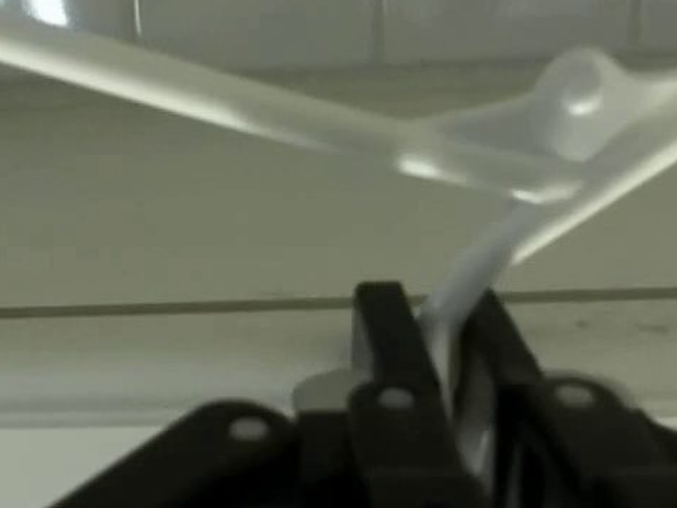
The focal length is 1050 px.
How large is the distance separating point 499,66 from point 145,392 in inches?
12.78

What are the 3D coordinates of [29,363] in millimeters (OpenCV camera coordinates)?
(-54, 19, 180)

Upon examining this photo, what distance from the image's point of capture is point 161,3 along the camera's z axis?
0.452m

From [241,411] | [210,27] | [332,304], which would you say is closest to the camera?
[241,411]

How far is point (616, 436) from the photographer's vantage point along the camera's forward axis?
0.400 ft

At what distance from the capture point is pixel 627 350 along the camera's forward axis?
0.183 m

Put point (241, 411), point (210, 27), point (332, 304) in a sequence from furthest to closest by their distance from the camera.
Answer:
point (210, 27) > point (332, 304) > point (241, 411)

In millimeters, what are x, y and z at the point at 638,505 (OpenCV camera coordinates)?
(28, 23, 101)

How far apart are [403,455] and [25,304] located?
108 millimetres

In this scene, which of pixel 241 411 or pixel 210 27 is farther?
pixel 210 27

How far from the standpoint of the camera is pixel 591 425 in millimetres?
125

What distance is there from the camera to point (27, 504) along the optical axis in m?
0.184

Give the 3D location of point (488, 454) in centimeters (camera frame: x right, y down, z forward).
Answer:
(1.9, 2.6, 14.2)

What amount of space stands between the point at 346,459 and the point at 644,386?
0.077m

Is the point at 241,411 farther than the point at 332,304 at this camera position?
No

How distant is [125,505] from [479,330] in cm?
6.4

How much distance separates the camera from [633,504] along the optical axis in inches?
4.01

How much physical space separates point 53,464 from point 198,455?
0.258 feet

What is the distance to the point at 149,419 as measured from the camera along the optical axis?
18.0 cm

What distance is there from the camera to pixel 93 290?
20.7 centimetres

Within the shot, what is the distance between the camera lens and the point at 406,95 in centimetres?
45.2

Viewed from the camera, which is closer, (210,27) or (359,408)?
(359,408)
